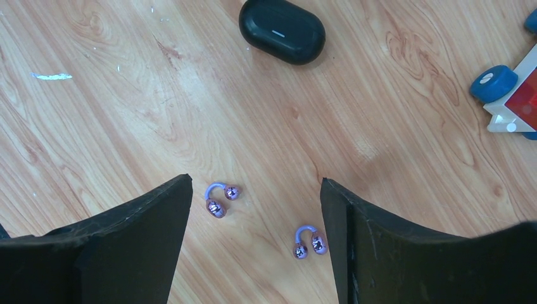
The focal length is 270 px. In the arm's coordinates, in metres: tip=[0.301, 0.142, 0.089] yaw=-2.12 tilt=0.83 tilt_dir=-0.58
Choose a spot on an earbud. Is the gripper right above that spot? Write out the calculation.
Earbud: pixel (319, 246)
Going straight down, the gripper lands at: (257, 167)
Gap right in the picture: about 0.051 m
Gap up in the picture: about -0.064 m
Picture right, in the arm's axes = (cos(yaw), sin(yaw)) = (cos(-2.12), sin(-2.12)) = (-0.522, -0.853)
Picture up, in the arm's axes = (-sin(yaw), cos(yaw)) = (0.853, -0.522)
Move = gap right * picture right + gap up * picture up = 0.051 * (-0.522, -0.853) + (-0.064) * (0.853, -0.522) = (-0.081, -0.010) m
Goal = tip + move = (0.301, 0.142) + (-0.081, -0.010) = (0.220, 0.132) m
Distance to move = sqrt((-0.081)^2 + (-0.010)^2) = 0.082 m
Lined up (within 0.02 m)? 0.082 >= 0.02, so no
